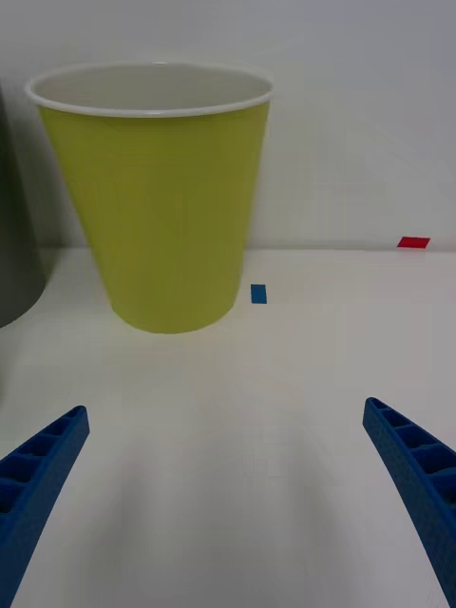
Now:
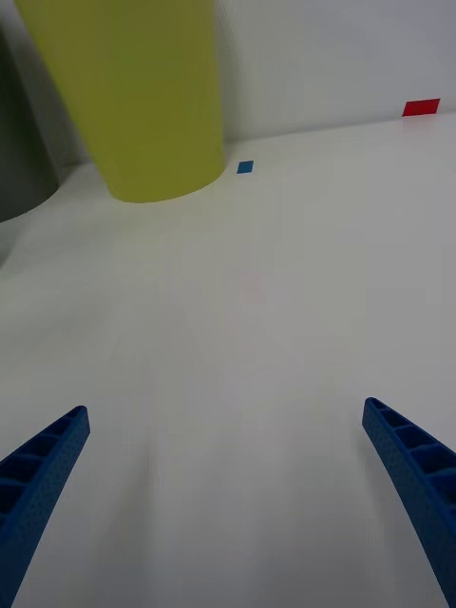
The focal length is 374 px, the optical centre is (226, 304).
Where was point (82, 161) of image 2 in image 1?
[72, 243]
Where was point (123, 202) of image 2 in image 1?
[132, 326]
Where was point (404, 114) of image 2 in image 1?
[399, 245]
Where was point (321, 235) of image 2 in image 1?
[355, 418]
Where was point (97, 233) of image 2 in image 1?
[110, 375]
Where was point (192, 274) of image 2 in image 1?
[234, 463]
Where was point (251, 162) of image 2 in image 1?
[263, 287]
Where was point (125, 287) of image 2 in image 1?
[163, 477]
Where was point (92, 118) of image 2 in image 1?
[121, 257]
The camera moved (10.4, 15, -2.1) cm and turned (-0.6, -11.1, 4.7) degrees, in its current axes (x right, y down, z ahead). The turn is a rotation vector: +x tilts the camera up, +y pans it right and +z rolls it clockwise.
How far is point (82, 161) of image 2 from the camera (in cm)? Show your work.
Same point in image 1: (72, 243)
Lens distortion: small
Without the rotation = (72, 243) rotated by (0.6, 11.1, -4.7) degrees = (147, 252)
Shift in y = 252 − 161 = 91 px
Pixels from centre = 252 − 304 = -52 px
Depth = (focal length × move down − pixels from centre × move ahead) ÷ shift = (374 × 15 − (-52) × (-2.1)) ÷ 91 = (5610 − 109.2) ÷ 91 = 5500.8 ÷ 91 = 60.4 cm
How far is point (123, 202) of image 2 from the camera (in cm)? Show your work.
Same point in image 1: (132, 326)
Lens distortion: small
Without the rotation = (132, 326) rotated by (0.6, 11.1, -4.7) degrees = (208, 326)
Shift in y = 326 − 202 = 124 px
Pixels from centre = 326 − 304 = 22 px
Depth = (focal length × move down − pixels from centre × move ahead) ÷ shift = (374 × 15 − 22 × (-2.1)) ÷ 124 = (5610 − (-46.2)) ÷ 124 = 5656.2 ÷ 124 = 45.6 cm
